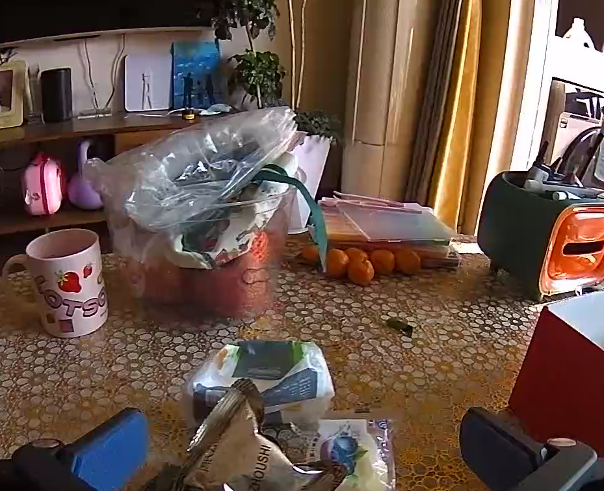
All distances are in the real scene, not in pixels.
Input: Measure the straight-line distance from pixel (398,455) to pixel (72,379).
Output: 30.4 centimeters
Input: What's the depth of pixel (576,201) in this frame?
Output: 55.8 centimeters
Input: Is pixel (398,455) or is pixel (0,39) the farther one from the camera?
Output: Pixel (0,39)
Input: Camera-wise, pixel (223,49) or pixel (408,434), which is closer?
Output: Pixel (408,434)
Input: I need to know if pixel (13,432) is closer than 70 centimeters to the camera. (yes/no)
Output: Yes
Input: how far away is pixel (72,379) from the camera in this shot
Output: 41.3 centimeters
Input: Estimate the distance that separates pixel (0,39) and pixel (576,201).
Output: 193.9 centimeters
